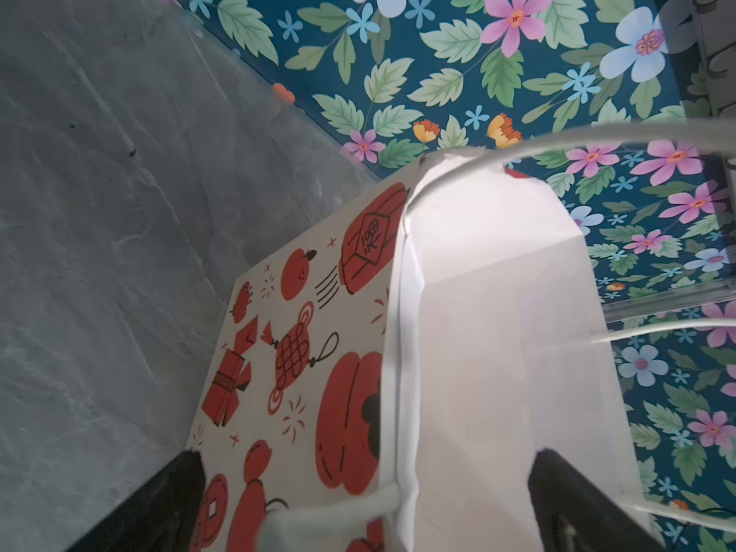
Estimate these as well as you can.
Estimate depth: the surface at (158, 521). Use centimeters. Depth: 7.5 cm.
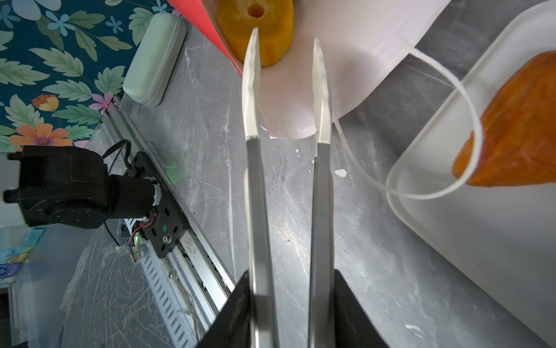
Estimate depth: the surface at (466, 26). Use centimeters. Depth: 20.0 cm.
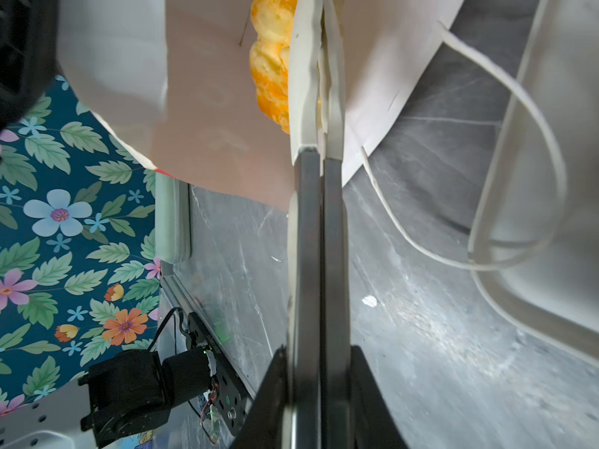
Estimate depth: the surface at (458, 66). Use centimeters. Depth: 14.4 cm.
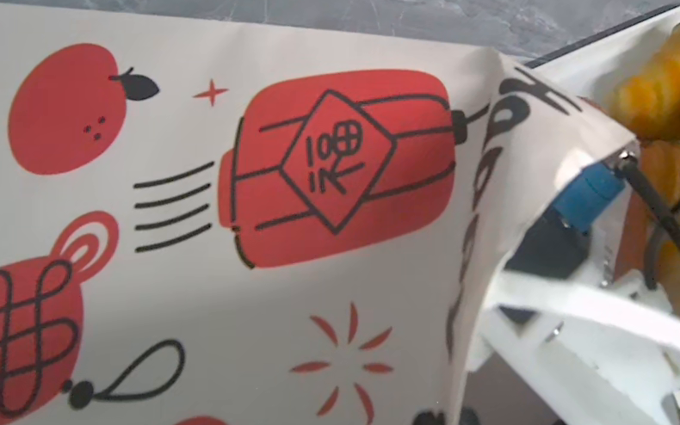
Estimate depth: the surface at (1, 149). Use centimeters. Depth: 23.6 cm.
